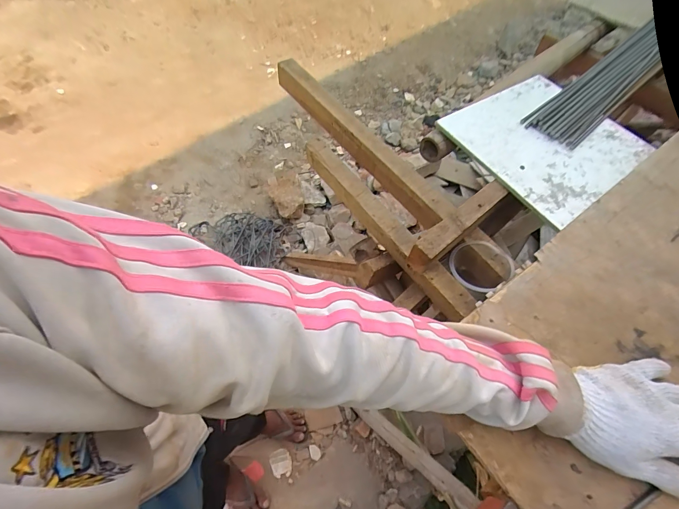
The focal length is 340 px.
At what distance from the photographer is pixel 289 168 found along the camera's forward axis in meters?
1.881

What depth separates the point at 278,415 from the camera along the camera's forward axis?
1.215 meters

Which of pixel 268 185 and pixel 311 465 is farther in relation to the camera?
pixel 268 185

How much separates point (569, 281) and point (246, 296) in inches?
17.12

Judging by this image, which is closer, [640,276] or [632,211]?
[640,276]

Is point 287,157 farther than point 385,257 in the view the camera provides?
Yes

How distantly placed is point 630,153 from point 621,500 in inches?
21.48

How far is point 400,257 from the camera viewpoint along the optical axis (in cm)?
56.5

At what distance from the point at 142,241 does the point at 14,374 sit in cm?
9.0

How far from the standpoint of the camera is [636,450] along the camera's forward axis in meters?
0.312

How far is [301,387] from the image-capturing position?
0.790 ft

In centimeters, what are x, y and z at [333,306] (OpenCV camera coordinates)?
(-0.5, 4.0, 26.5)

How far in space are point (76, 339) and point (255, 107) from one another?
8.064ft

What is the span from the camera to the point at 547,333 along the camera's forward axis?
414 mm

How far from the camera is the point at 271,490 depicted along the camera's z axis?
1145 mm

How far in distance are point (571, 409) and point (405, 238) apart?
314 mm

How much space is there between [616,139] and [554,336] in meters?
0.436

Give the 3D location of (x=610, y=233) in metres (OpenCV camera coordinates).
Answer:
(0.389, -0.030, 0.490)

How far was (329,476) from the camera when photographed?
1168 millimetres

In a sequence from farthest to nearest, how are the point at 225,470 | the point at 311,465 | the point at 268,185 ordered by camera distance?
the point at 268,185 > the point at 311,465 > the point at 225,470

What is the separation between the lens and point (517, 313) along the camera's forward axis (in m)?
0.427

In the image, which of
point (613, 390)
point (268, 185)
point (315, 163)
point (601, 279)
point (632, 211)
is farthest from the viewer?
point (268, 185)

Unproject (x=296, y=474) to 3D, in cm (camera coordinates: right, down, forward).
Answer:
(-14.7, 74.7, 116.1)
